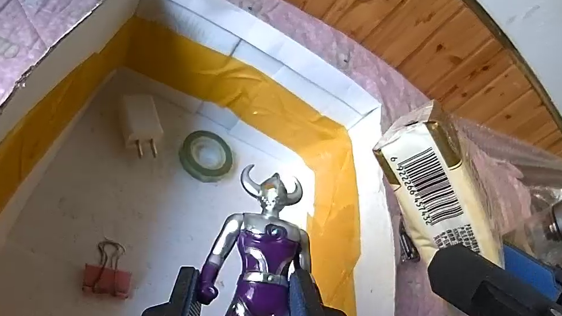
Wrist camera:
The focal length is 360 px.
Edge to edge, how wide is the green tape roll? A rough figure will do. 5 centimetres
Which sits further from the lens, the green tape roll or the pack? the green tape roll
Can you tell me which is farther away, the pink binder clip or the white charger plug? the white charger plug
